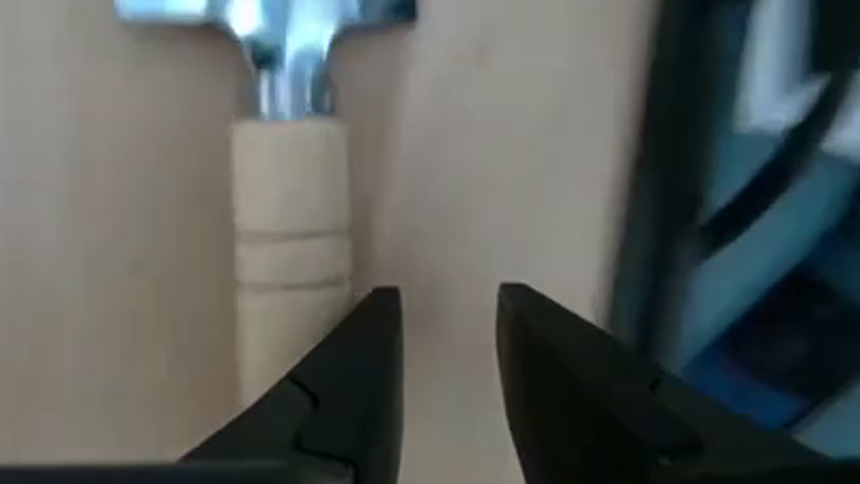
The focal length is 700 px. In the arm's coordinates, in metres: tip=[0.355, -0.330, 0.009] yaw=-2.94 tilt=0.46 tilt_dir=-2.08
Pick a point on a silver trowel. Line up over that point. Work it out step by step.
Silver trowel: pixel (265, 31)
Spot straight below the gripper: (420, 300)
Error right in the image ≈ -0.026 m
Error up in the image ≈ 0.042 m
Image right, in the arm's axes = (cos(yaw), sin(yaw)) = (cos(-2.94), sin(-2.94)) = (-0.980, -0.200)
Image up, in the arm's axes = (-sin(yaw), cos(yaw)) = (0.200, -0.980)
Move = error right * image right + error up * image up = -0.026 * (-0.980, -0.200) + 0.042 * (0.200, -0.980) = (0.034, -0.036) m
Goal = tip + move = (0.355, -0.330) + (0.034, -0.036) = (0.389, -0.366) m
Distance to move = sqrt(0.034^2 + (-0.036)^2) = 0.050 m
Lined up before moving (within 0.02 m)? 0.050 >= 0.02, so no
